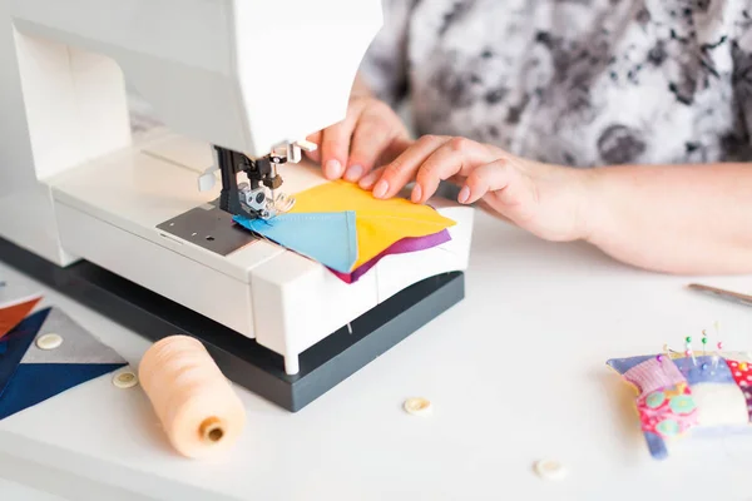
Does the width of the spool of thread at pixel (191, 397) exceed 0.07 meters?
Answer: No
